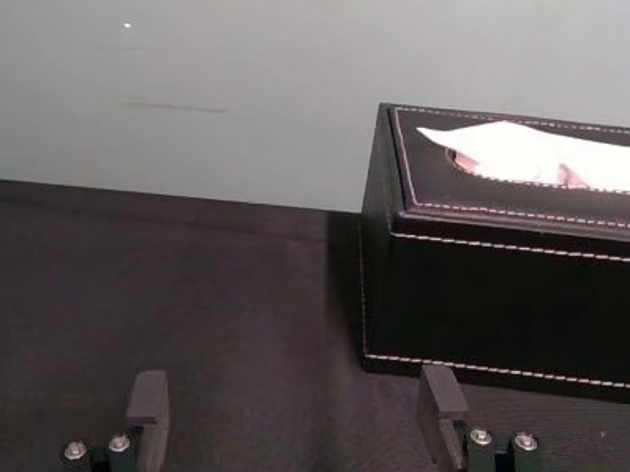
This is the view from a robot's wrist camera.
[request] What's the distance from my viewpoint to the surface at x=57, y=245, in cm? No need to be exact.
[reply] 38
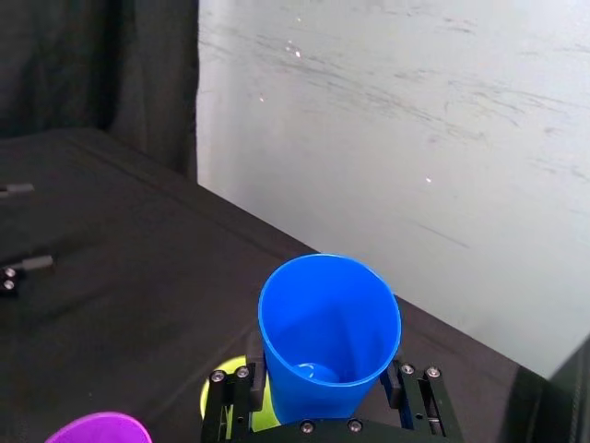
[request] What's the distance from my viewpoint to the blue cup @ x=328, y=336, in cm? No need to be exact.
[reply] 19
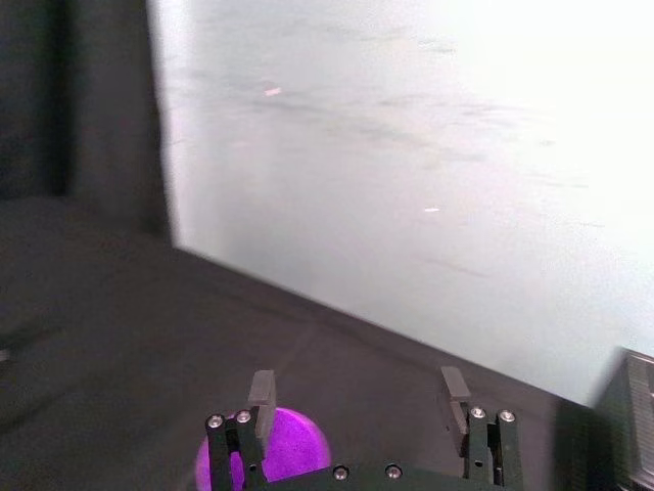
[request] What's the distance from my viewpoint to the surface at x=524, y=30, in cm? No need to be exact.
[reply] 49
